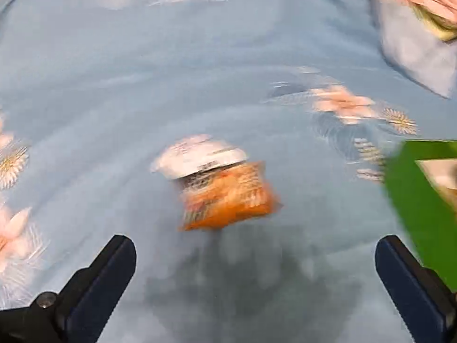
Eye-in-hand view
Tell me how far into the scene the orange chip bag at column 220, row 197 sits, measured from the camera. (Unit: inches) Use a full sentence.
The orange chip bag at column 220, row 197 sits 10.0 inches from the camera.
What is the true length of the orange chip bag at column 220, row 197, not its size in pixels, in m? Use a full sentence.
At full length, the orange chip bag at column 220, row 197 measures close to 0.079 metres.
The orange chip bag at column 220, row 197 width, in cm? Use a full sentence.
From the image, the width of the orange chip bag at column 220, row 197 is estimated at 5.1 centimetres.
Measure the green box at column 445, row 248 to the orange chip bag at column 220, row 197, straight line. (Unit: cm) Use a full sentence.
The distance from the green box at column 445, row 248 to the orange chip bag at column 220, row 197 is 21.8 centimetres.
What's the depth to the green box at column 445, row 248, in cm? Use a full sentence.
Measured from the camera, the green box at column 445, row 248 is 22.1 centimetres away.
